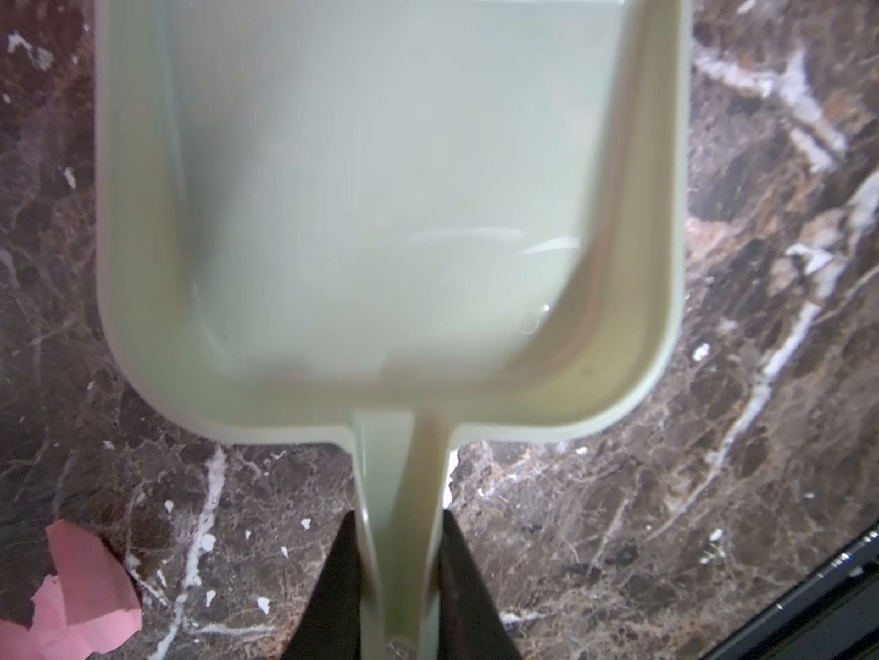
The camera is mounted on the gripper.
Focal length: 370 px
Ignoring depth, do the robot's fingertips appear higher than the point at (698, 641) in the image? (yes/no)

Yes.

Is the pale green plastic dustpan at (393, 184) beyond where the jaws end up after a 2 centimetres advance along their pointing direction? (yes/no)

Yes.

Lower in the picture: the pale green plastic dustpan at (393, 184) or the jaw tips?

The jaw tips.

